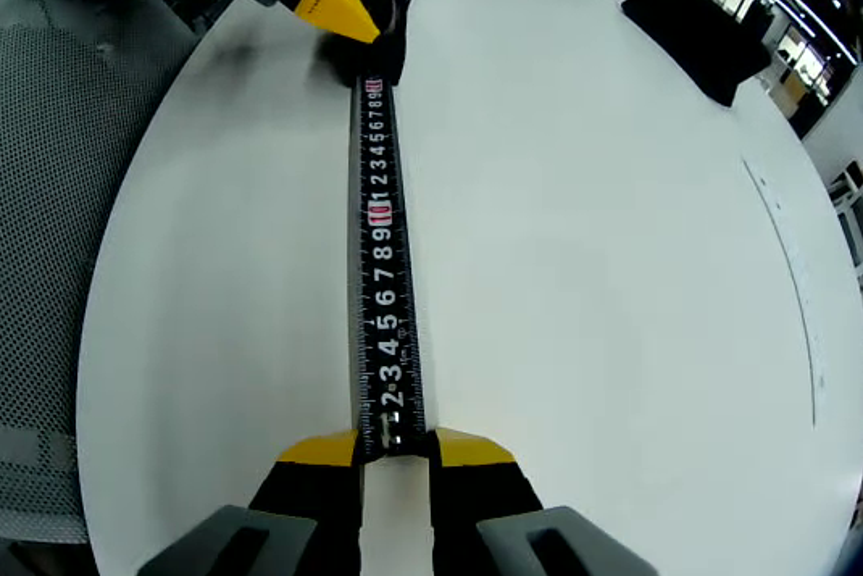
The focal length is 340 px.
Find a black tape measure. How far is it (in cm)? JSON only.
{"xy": [392, 415], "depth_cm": 11.3}
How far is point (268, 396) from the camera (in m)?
0.13
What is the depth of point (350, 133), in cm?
18.5
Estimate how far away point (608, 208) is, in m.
0.17
